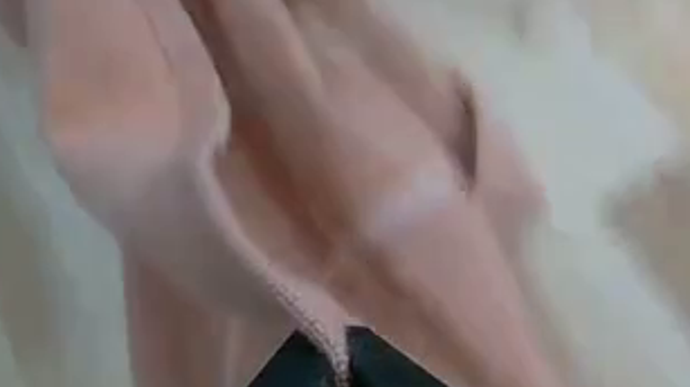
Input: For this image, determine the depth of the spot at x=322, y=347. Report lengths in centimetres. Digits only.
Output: 9.4
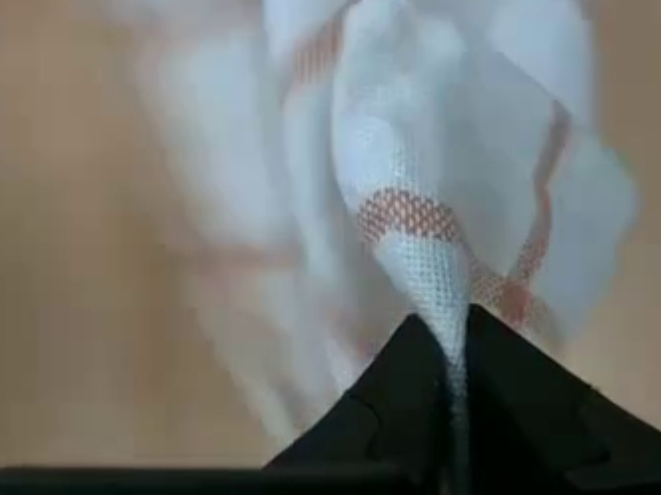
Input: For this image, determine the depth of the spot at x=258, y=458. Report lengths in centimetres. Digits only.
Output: 21.7
